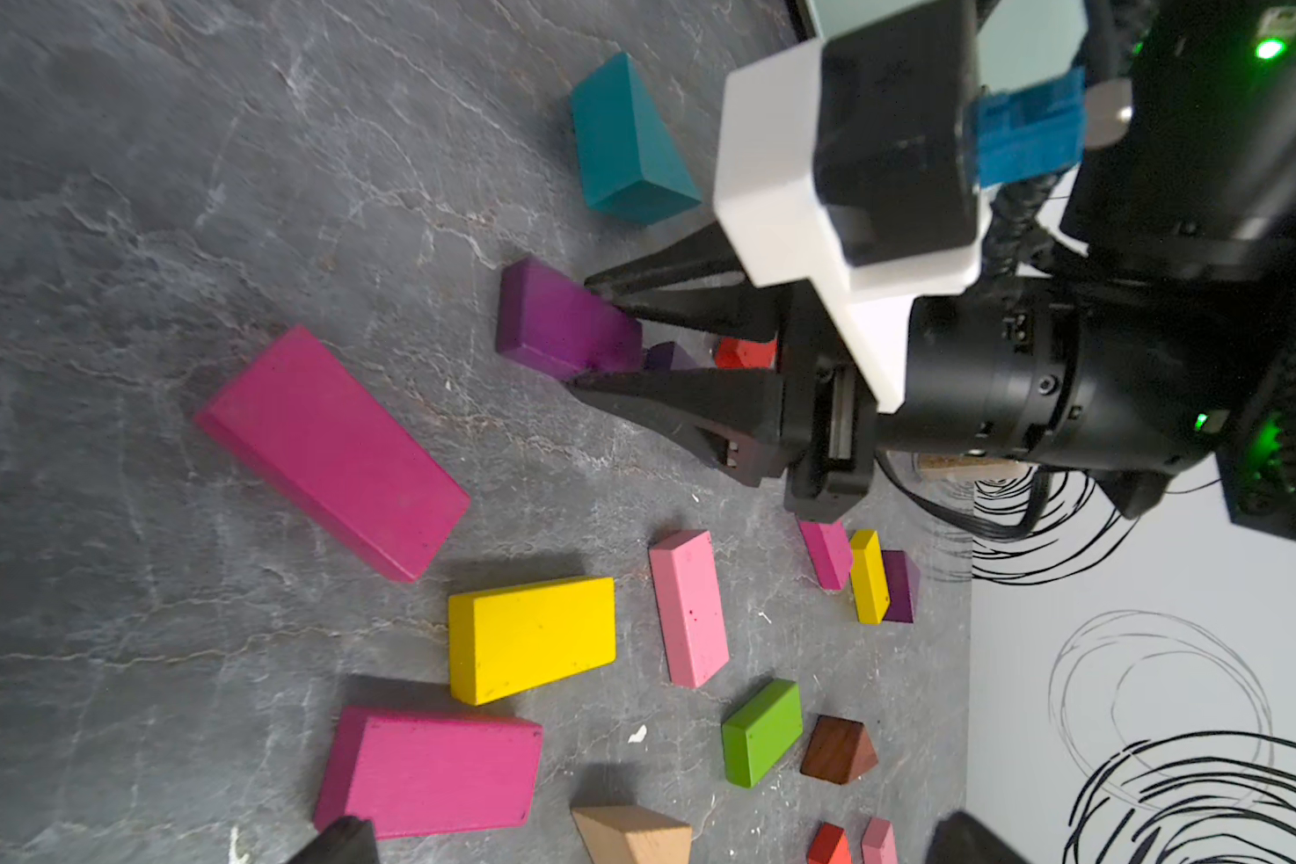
Quick check: width of the yellow brick at pixel x=527, y=636?
a) 31 mm b) 12 mm c) 50 mm d) 19 mm
Answer:
a
Depth to the magenta brick at pixel x=294, y=417, please.
a) 272 mm b) 68 mm c) 136 mm
Answer:
c
the depth at the yellow brick at pixel x=527, y=636?
a) 187 mm b) 386 mm
Answer:
a
In the actual world, the magenta brick at pixel x=294, y=417 is how far from the yellow brick at pixel x=527, y=636?
a) 89 mm b) 179 mm
Answer:
a
